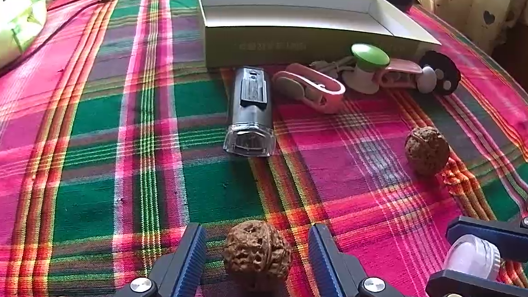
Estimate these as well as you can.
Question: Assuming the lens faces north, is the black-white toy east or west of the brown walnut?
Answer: East.

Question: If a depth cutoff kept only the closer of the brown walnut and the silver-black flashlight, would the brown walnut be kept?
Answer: Yes.

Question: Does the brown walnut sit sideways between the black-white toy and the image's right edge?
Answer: No.

